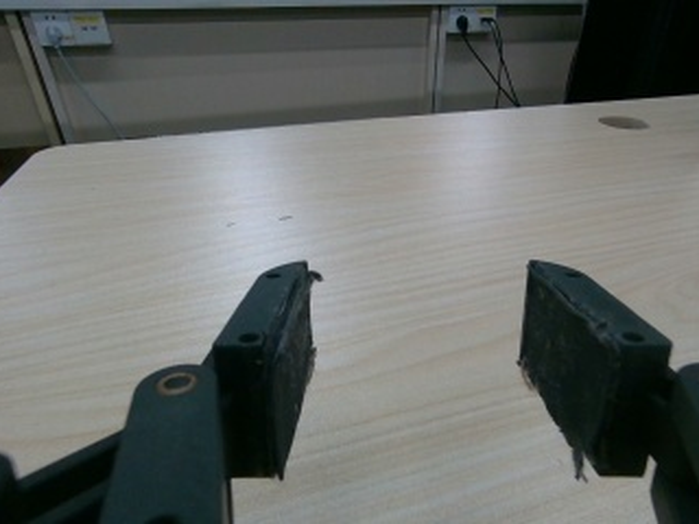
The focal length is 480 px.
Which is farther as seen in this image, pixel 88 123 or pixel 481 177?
pixel 88 123

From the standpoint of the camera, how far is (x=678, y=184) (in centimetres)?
34.2

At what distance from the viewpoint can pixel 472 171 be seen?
0.36m

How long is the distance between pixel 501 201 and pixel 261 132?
0.25m

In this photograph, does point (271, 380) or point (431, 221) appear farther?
point (431, 221)

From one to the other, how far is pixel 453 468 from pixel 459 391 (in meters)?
0.03

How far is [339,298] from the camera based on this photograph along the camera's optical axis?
0.23m

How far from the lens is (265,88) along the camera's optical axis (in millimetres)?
1506

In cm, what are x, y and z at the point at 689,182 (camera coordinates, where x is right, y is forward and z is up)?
(26.0, 34.5, 6.1)

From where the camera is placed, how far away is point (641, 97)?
4.297 ft

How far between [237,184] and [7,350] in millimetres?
183

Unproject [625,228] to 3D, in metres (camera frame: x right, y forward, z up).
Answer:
(0.171, 0.282, 0.021)

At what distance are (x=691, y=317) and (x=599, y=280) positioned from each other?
0.04 meters

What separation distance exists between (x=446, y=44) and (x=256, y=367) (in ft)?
5.65

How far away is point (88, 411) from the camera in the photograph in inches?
6.83

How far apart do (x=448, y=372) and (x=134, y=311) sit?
0.14m

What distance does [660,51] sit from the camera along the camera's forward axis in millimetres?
1216

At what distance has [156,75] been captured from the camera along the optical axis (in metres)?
1.41

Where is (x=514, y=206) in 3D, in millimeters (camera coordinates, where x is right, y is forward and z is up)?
(110, 310, 37)

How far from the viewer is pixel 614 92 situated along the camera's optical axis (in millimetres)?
1371

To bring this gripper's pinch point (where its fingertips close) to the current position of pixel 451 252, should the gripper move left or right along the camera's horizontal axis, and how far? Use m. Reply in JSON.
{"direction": "right", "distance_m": 0.040}

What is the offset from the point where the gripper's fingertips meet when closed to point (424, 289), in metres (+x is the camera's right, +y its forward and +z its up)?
(0.020, 0.118, -0.006)

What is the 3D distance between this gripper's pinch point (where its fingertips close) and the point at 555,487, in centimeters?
8.1

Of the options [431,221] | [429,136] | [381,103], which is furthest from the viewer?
[381,103]

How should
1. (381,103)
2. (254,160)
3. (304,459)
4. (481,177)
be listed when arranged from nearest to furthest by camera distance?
(304,459) → (481,177) → (254,160) → (381,103)

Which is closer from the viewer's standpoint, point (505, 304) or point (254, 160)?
point (505, 304)

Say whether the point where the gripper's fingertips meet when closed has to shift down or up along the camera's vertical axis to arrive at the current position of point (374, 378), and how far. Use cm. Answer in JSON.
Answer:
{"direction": "down", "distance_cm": 3.7}
